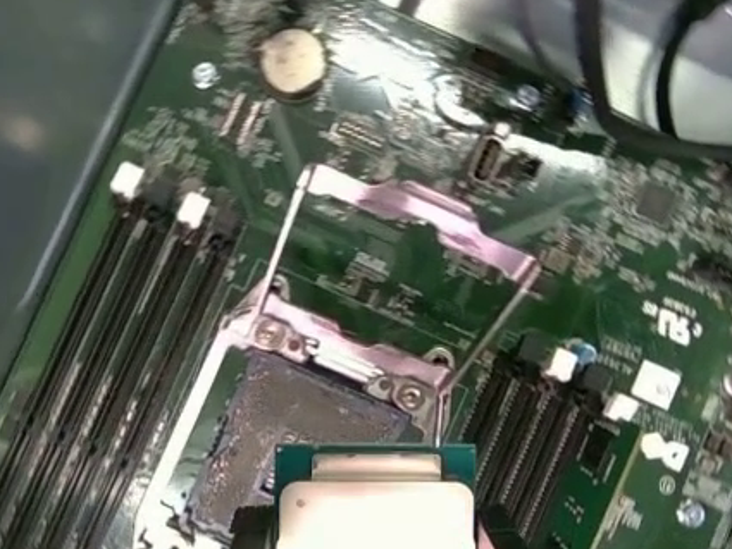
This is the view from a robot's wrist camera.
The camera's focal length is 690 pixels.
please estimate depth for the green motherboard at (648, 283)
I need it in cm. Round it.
22 centimeters
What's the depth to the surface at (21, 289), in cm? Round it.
19 centimeters
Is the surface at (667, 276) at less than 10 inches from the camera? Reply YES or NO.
YES
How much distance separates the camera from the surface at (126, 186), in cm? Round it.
19 centimeters
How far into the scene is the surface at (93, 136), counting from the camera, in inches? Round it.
8 inches
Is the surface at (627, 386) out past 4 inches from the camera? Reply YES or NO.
YES
